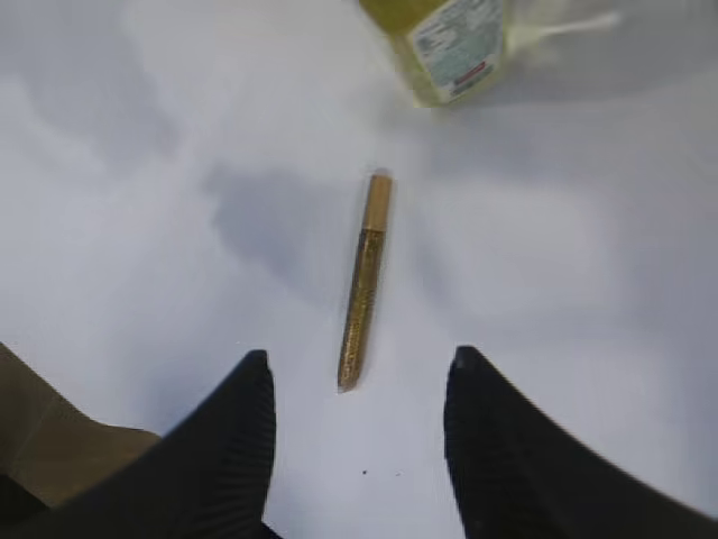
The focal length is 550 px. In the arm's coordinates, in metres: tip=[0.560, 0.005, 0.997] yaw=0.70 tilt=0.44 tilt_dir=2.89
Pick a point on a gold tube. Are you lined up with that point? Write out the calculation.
Gold tube: at (367, 264)
Where the gripper would land: (442, 266)
Gap right in the picture: about -0.043 m
Gap up in the picture: about 0.002 m
Picture right, in the arm's axes = (cos(yaw), sin(yaw)) = (cos(0.70), sin(0.70)) = (0.765, 0.644)
Picture up, in the arm's axes = (-sin(yaw), cos(yaw)) = (-0.644, 0.765)
Move = gap right * picture right + gap up * picture up = -0.043 * (0.765, 0.644) + 0.002 * (-0.644, 0.765) = (-0.034, -0.026) m
Target = tip + move = (0.560, 0.005) + (-0.034, -0.026) = (0.526, -0.021) m
Length of the move = sqrt((-0.034)^2 + (-0.026)^2) = 0.043 m
Lined up (within 0.02 m)? 0.043 >= 0.02, so no
